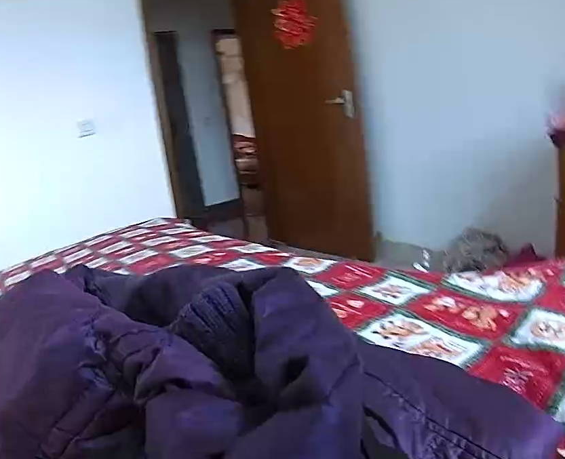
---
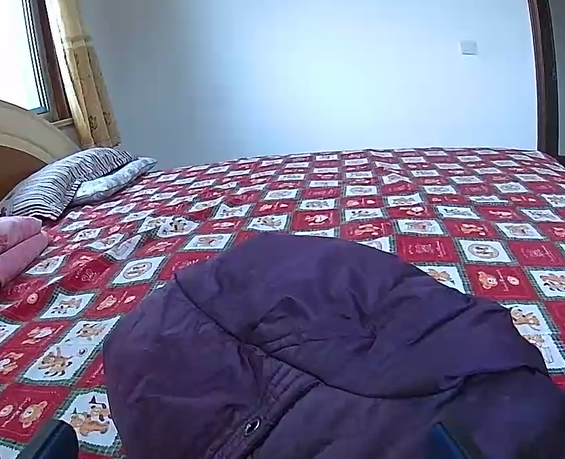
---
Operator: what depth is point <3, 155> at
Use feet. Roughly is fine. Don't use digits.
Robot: four feet
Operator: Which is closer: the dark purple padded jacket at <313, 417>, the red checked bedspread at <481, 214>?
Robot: the dark purple padded jacket
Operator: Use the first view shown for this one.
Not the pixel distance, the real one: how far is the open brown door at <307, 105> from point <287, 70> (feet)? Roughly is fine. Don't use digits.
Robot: one foot
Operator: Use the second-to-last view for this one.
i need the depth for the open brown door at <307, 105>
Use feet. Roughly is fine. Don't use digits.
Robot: eight feet
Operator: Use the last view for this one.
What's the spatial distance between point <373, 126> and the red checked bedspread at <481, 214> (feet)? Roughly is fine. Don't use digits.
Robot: five feet
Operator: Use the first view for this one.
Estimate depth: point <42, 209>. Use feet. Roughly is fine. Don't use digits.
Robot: six feet
